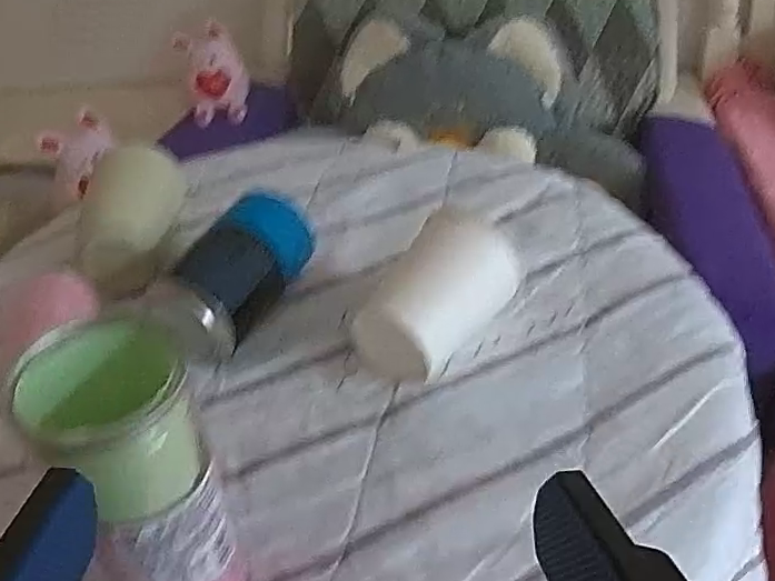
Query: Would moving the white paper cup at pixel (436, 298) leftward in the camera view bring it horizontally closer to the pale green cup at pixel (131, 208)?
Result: yes
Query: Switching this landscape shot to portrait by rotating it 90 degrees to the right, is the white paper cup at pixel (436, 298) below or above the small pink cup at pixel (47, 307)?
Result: below
